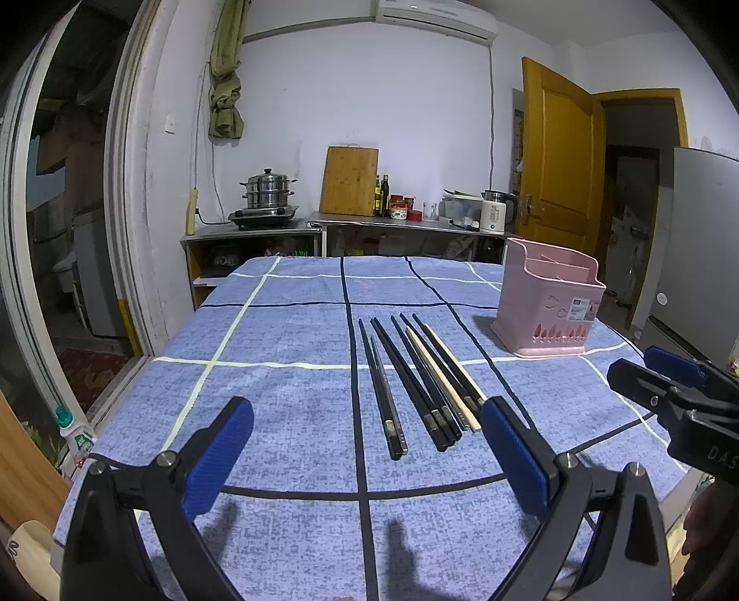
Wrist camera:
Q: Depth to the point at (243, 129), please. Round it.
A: 139 centimetres
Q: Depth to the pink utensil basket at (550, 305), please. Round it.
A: 30 centimetres
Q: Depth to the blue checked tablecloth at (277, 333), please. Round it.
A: 36 centimetres
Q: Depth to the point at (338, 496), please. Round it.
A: 17 centimetres
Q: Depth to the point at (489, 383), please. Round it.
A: 29 centimetres
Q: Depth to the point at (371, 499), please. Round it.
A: 16 centimetres
